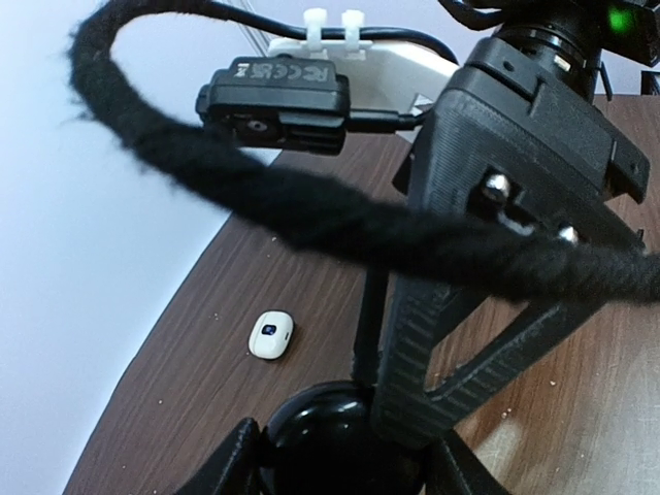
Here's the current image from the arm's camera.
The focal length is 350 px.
<question>Of the spot at (443, 84) and the spot at (549, 461), is the latter farther from the camera? Write 1 for yes and 0 for no.</question>
<answer>1</answer>
<question>Find the distance between the spot at (572, 95) and the camera.</question>
<answer>7cm</answer>
<question>camera to the spot at (626, 325) distance pls</question>
<answer>21cm</answer>
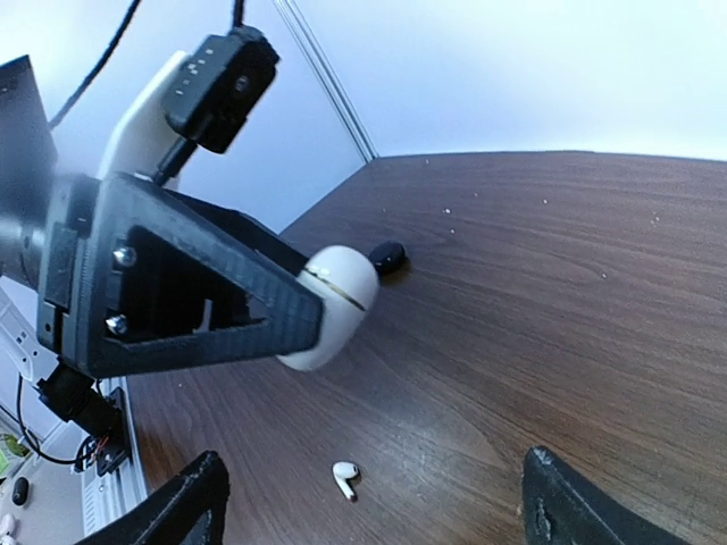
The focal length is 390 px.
<question>Of the spot at (550, 95) and the spot at (304, 511), is the latter farther from the camera? Write 1 for yes and 0 for no.</question>
<answer>0</answer>
<question>Find the distance between the spot at (164, 301) and the camera.</question>
<answer>12cm</answer>
<question>camera to the spot at (441, 453) distance pls</question>
<answer>25cm</answer>
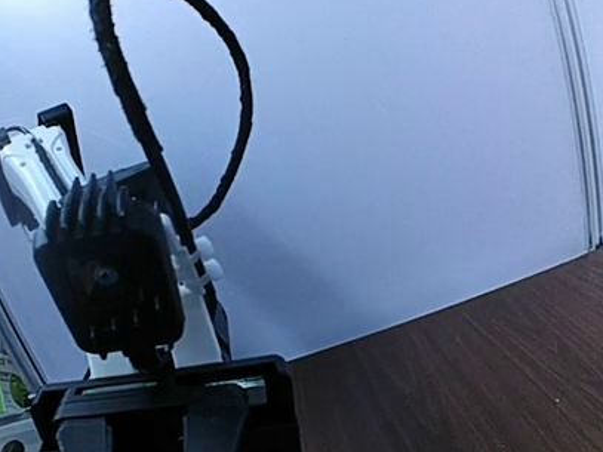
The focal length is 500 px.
<question>Of the spot at (64, 215) and the spot at (548, 117), is the latter farther from the camera? Write 1 for yes and 0 for no.</question>
<answer>1</answer>
<question>Find the distance between the spot at (328, 206) and the camera.</question>
<answer>74cm</answer>
<question>camera to the spot at (169, 267) distance pls</question>
<answer>14cm</answer>
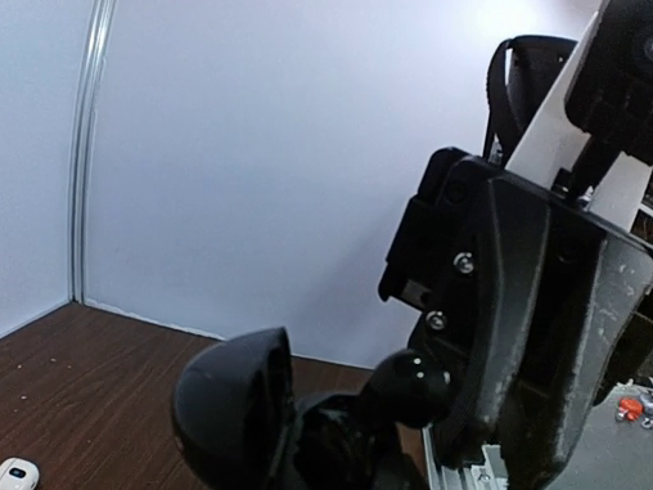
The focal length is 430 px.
<question>Of the spot at (427, 232) and the spot at (399, 214), is the latter farther from the camera? Write 1 for yes and 0 for no.</question>
<answer>1</answer>
<question>Find the distance between the spot at (296, 52) and the camera.</question>
<answer>72cm</answer>
<question>camera to the spot at (631, 54) distance pls</question>
<answer>9cm</answer>
